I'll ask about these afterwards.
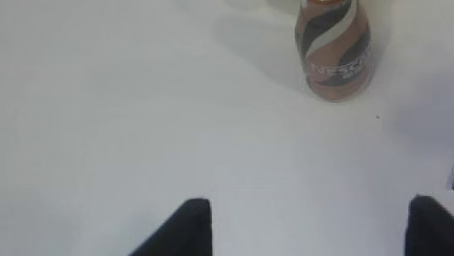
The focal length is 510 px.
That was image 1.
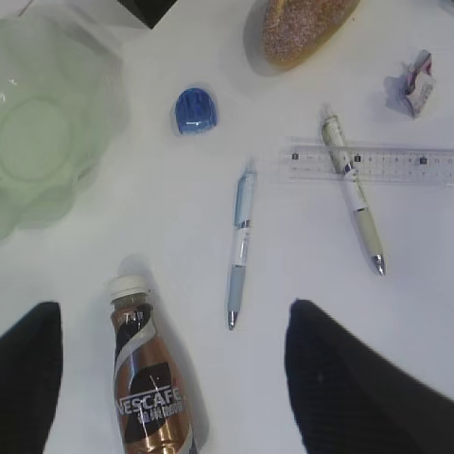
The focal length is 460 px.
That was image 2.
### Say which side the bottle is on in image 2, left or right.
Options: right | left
left

